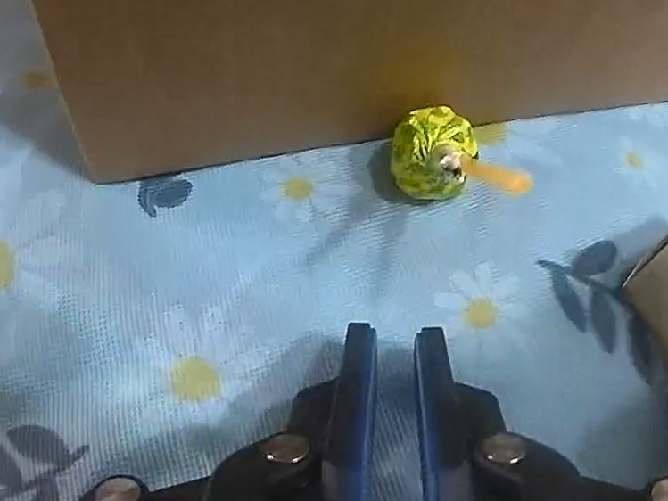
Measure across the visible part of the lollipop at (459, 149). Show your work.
True size ≈ 2.1 cm
Endpoints: (457, 115), (462, 189)
Size in the image = √((462 - 457)² + (189 - 115)²) = 74 px
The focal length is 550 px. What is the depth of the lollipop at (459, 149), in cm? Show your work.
Distance from the camera = focal length × true size / size in the image = 550 × 2.1 / 74 = 15.6 cm
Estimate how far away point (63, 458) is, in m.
0.099
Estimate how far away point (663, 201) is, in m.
0.178
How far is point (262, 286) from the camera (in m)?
0.136
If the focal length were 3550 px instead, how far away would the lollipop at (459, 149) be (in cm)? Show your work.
Distance from the camera = focal length × true size / size in the image = 3550 × 2.1 / 74 = 100.7 cm
